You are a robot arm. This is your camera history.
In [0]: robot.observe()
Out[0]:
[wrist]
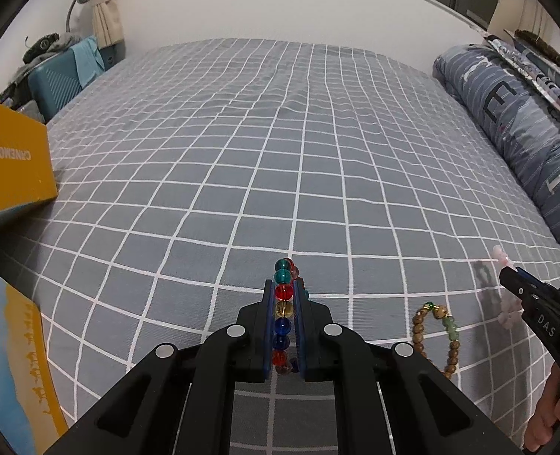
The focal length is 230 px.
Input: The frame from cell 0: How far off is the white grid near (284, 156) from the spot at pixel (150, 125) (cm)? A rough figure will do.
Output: 26 cm.
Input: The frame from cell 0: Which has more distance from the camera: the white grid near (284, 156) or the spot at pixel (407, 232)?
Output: The white grid near (284, 156).
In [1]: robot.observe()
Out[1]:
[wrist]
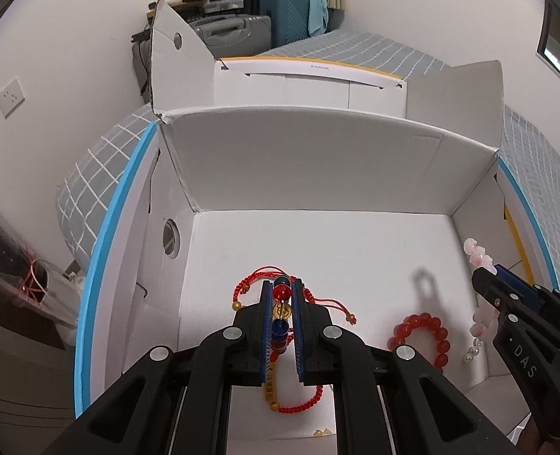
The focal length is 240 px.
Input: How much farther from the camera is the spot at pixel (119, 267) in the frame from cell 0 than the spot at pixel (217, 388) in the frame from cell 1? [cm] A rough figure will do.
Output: 11 cm.
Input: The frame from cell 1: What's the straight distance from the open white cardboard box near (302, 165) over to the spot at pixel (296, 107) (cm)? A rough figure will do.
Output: 6 cm.
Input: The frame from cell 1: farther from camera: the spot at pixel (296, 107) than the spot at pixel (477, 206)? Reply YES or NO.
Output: NO.
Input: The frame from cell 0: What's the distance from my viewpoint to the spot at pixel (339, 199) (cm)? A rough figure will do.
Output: 23 cm.
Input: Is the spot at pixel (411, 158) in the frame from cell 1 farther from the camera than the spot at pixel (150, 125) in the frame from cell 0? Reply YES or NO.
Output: NO.
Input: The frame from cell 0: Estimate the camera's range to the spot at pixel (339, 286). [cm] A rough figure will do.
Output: 17 cm.
